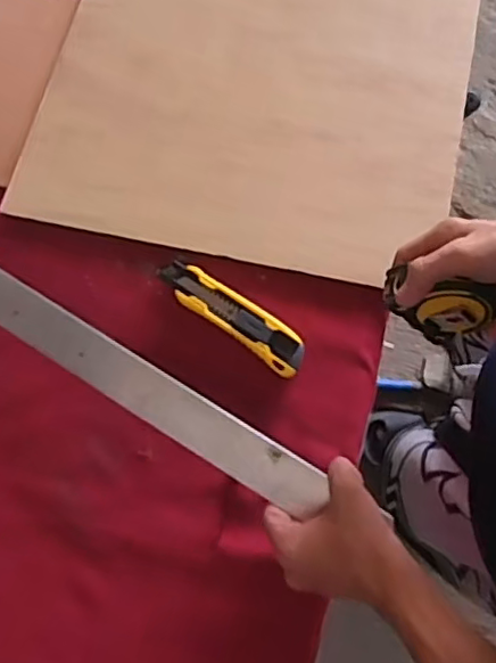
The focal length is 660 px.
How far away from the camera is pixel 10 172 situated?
640 millimetres

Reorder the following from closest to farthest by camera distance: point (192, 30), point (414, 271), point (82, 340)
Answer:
point (414, 271) < point (82, 340) < point (192, 30)

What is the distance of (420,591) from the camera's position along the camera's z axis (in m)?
0.458

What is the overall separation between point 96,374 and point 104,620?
18.6 cm

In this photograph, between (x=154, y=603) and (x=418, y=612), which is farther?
(x=154, y=603)

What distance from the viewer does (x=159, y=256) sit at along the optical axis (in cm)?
60.7

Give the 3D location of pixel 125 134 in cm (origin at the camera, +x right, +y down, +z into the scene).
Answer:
(-11.4, -18.8, 62.8)

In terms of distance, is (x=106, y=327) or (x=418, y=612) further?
(x=106, y=327)

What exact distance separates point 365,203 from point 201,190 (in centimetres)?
15.3

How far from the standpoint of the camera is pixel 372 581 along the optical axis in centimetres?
47.1

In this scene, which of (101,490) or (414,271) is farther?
(101,490)

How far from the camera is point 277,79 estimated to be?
615 mm

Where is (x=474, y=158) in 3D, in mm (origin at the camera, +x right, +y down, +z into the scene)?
(522, -396, 1427)

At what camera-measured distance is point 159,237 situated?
61.0 centimetres

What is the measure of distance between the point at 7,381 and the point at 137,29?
348 mm

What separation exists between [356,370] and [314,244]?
12.0 centimetres

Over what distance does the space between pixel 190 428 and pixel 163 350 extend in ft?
0.256

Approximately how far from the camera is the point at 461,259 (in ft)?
1.321

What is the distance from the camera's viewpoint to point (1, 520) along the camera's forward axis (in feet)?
1.986

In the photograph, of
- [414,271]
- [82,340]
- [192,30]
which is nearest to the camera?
[414,271]

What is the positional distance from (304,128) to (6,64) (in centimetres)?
30.0

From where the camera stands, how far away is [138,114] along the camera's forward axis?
629mm

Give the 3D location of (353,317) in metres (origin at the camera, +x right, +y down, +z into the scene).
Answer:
(0.094, -0.014, 0.581)
